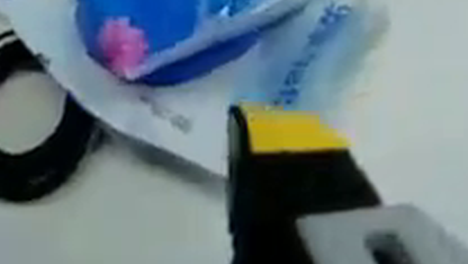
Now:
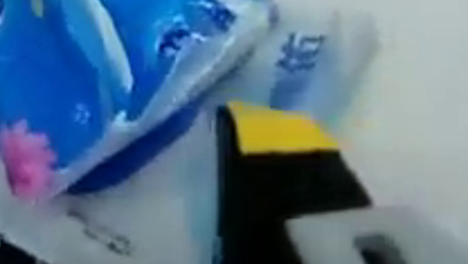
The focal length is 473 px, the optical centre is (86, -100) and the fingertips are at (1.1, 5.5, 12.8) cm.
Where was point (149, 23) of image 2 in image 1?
out of view
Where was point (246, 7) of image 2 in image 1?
out of view
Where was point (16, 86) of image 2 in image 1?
out of view
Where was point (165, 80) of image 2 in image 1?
[245, 6]
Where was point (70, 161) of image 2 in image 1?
[161, 49]
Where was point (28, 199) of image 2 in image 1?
[118, 73]
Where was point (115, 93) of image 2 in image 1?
[215, 2]
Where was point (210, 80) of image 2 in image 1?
[273, 15]
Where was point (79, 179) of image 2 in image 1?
[164, 65]
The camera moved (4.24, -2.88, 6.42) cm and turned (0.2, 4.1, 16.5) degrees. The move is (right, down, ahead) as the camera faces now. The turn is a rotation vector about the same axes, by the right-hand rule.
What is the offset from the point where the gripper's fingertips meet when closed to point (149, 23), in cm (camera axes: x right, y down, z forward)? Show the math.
In image 1: out of view, so can't triangulate
Depth: about 15.3 cm
Right of the camera = (x - centre x) * depth / focal length = (149 - 86) * 15.3 / 473 = 2.0 cm
Down from the camera = (y - centre y) * depth / focal length = (23 - (-100)) * 15.3 / 473 = 4.0 cm
Offset = (right, down, depth) - fingertips = (2.0, 4.0, 15.3) - (1.1, 5.5, 12.8) = (0.9, -1.5, 2.5) cm
Between the fingers? no
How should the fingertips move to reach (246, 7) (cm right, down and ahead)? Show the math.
In image 1: out of view, so can't triangulate
Depth: about 14.7 cm
Right of the camera: about 5.3 cm
Down from the camera: about 3.5 cm
Offset = (right, down, depth) - fingertips = (5.3, 3.5, 14.7) - (1.1, 5.5, 12.8) = (4.2, -2.0, 1.9) cm
Between the fingers? no
